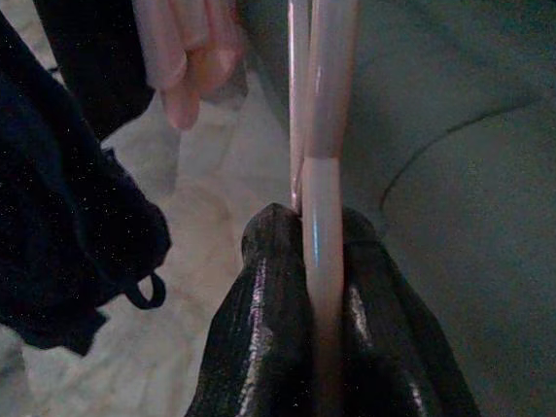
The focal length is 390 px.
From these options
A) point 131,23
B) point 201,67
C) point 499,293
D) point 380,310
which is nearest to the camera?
point 380,310

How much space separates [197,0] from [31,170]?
0.55 meters

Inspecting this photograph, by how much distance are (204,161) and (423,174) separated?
0.57m

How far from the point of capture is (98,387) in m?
0.67

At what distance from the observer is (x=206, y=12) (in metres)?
0.69

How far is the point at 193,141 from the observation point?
3.100ft

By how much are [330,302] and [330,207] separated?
1.7 centimetres

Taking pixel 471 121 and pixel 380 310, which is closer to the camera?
pixel 380 310

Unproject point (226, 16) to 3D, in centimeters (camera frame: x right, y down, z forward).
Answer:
(-9.8, -36.8, 73.8)

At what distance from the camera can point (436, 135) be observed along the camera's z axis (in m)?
0.46

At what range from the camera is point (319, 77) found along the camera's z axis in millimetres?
68

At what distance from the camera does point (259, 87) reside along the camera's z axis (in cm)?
103.4

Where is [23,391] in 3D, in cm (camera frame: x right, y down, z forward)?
(-42.8, 30.8, 66.3)

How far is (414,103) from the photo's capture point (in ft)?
1.57

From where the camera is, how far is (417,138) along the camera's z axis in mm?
466

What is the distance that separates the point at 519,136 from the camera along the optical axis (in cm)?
45.2

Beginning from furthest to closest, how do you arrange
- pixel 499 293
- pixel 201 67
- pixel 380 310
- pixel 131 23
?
pixel 201 67
pixel 131 23
pixel 499 293
pixel 380 310

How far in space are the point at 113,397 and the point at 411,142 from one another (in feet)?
2.05

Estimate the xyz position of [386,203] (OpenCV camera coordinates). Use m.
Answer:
(0.145, -0.006, 0.522)

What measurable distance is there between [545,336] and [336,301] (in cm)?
41.3

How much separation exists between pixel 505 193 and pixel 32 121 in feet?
1.41

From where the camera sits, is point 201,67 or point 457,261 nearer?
point 457,261
